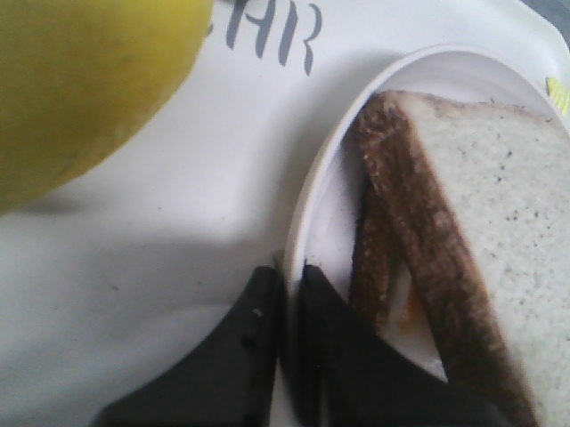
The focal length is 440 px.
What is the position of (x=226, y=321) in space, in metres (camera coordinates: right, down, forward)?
(-0.012, 0.026, 0.089)

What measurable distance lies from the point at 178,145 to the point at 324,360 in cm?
8.1

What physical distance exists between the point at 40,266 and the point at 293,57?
11.4cm

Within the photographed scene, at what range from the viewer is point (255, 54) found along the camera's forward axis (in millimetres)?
159

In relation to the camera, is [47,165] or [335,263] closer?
[47,165]

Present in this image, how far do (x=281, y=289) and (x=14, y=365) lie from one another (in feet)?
0.21

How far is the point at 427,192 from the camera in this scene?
12.8cm

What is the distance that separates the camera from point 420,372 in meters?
0.07

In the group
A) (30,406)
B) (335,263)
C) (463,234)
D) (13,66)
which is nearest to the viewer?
(13,66)

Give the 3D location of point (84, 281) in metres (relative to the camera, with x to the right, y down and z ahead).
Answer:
(-0.051, 0.022, 0.111)

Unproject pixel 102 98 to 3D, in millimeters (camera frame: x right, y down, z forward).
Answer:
(-30, -16, 72)

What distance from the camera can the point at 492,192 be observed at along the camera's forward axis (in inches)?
5.53

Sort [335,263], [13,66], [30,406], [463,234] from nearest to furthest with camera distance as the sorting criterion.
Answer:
[13,66] < [30,406] < [463,234] < [335,263]

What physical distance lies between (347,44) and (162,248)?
121 mm

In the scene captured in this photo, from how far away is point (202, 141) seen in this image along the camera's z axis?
0.14 m

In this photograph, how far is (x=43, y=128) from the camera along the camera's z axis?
0.07 meters

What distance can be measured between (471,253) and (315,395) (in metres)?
0.06

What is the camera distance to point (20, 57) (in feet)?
0.20

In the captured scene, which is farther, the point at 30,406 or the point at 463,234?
the point at 463,234

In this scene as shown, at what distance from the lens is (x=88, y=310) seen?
4.33 inches

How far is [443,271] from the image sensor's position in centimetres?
12.5

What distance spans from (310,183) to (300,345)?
0.145 feet

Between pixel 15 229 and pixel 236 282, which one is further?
pixel 236 282
